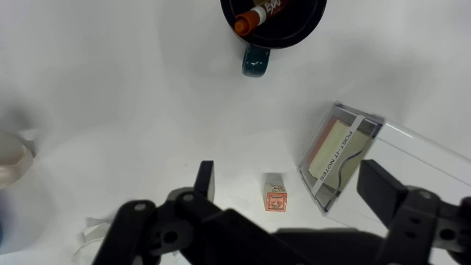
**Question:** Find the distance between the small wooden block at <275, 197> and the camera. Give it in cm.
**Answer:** Its depth is about 39.1 centimetres.

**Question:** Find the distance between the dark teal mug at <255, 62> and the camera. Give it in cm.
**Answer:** Its depth is about 29.0 centimetres.

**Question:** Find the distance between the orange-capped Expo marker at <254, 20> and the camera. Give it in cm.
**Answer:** Its depth is about 25.5 centimetres.

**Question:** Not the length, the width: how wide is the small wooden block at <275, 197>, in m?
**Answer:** Somewhere near 0.033 metres.

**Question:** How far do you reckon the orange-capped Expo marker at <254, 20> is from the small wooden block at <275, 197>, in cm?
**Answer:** They're about 24.4 centimetres apart.

